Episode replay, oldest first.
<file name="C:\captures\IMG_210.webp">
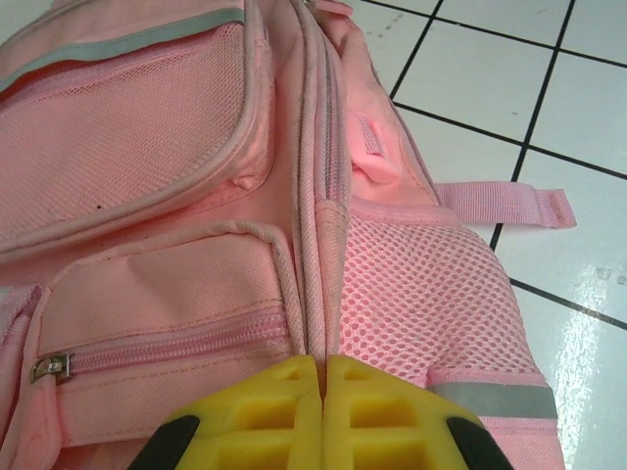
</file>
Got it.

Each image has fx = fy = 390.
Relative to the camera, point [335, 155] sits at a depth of 13.3 centimetres.
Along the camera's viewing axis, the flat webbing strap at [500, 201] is 24.6 centimetres out.
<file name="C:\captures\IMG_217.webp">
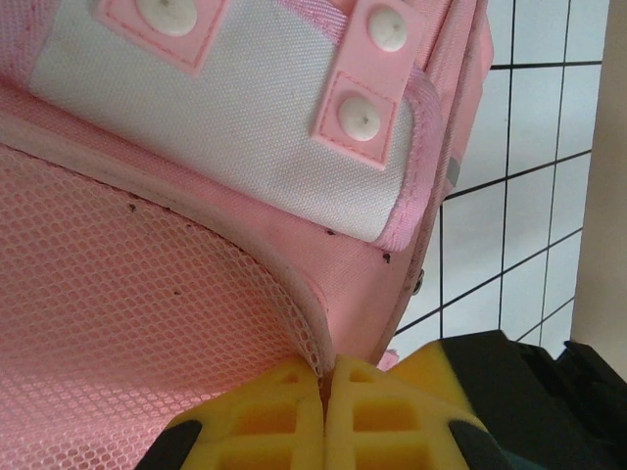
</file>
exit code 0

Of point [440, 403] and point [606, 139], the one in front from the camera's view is point [440, 403].
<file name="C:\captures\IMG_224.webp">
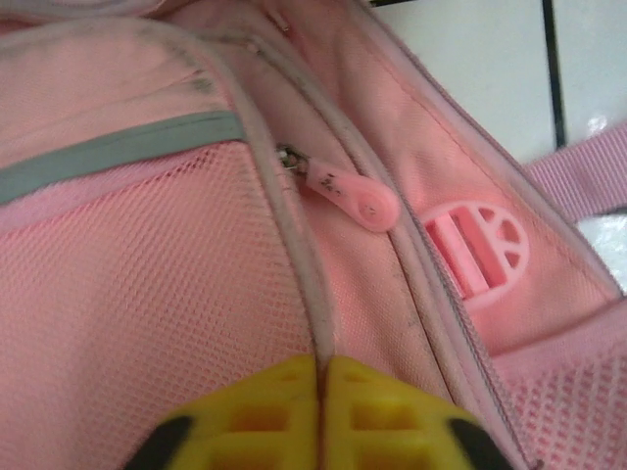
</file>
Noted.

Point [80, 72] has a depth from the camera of 11.4 centimetres.
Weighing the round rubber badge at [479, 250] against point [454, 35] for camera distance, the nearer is the round rubber badge at [479, 250].
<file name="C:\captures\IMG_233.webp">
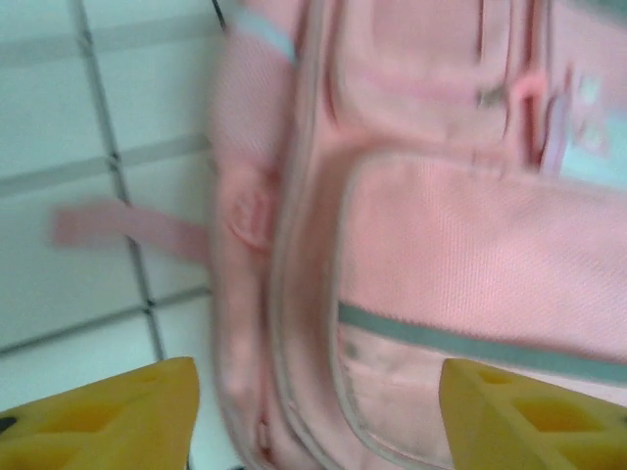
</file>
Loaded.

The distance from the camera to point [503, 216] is 20.3 centimetres.
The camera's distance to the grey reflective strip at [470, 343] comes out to 17.9 centimetres.
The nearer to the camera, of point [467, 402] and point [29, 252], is point [467, 402].
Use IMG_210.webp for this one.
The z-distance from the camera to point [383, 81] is 29.6 centimetres.
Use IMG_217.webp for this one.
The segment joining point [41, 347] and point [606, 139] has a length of 62.5 centimetres.
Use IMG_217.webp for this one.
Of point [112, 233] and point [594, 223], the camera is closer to point [112, 233].
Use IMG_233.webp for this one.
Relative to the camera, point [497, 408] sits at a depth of 6.7 centimetres.
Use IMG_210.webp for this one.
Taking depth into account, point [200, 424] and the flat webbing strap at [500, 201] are 23.6 centimetres apart.
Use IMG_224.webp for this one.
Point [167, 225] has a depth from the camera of 10.4 centimetres.
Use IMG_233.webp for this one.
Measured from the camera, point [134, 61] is 28.1 centimetres away.
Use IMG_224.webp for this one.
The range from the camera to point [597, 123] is 13.9 centimetres.
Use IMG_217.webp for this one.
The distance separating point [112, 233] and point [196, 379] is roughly 4.0 centimetres.
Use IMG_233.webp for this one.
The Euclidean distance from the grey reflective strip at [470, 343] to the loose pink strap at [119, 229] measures 21.1 centimetres.
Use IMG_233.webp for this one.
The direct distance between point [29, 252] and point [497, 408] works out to 25.9 centimetres.
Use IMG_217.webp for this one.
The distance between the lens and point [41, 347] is 8.2 centimetres.
